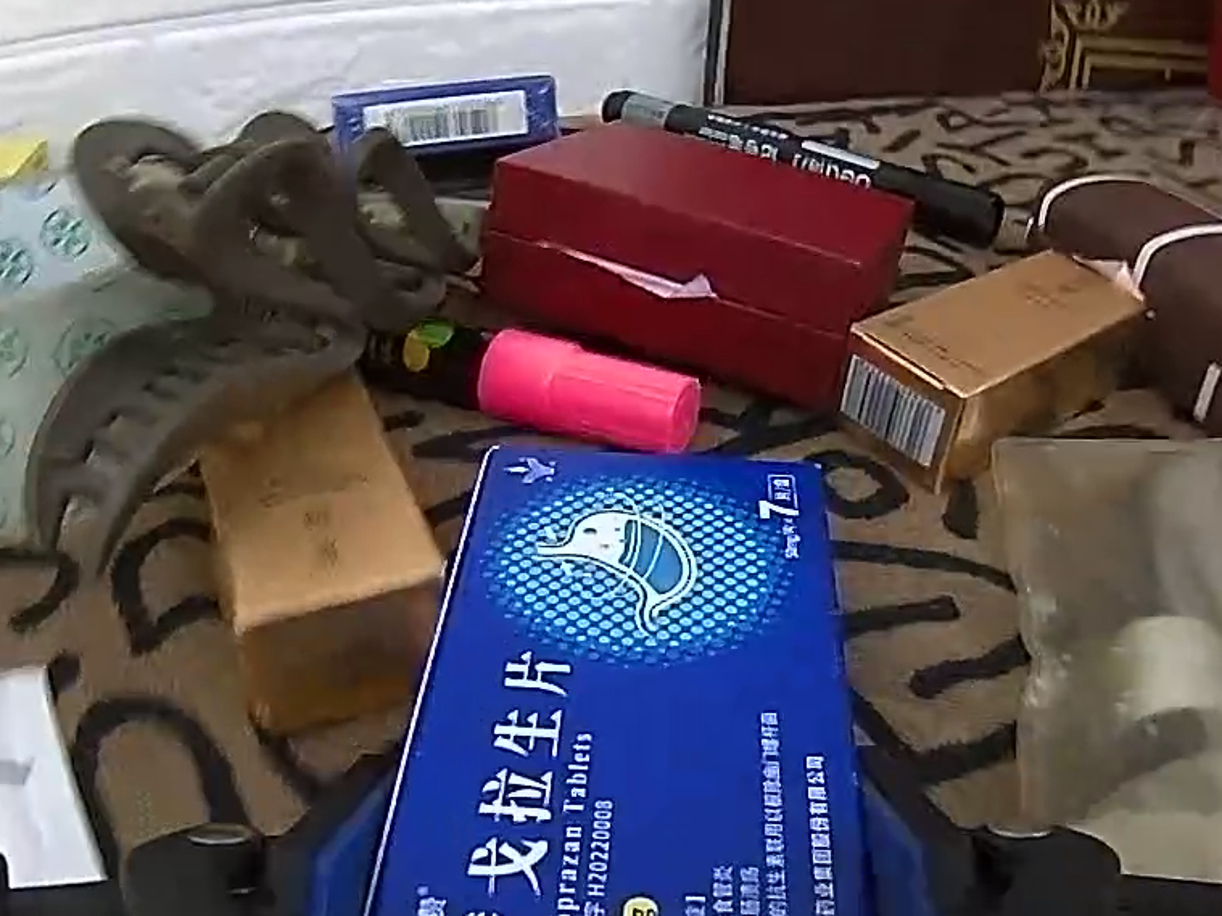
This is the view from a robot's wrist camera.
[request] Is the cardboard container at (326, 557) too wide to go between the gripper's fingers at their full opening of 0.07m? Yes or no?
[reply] no
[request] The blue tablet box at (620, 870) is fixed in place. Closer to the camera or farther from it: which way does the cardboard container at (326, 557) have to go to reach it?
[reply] closer
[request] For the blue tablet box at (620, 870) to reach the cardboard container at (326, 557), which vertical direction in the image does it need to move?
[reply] up
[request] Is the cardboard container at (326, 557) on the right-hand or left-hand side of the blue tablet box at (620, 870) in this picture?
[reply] left
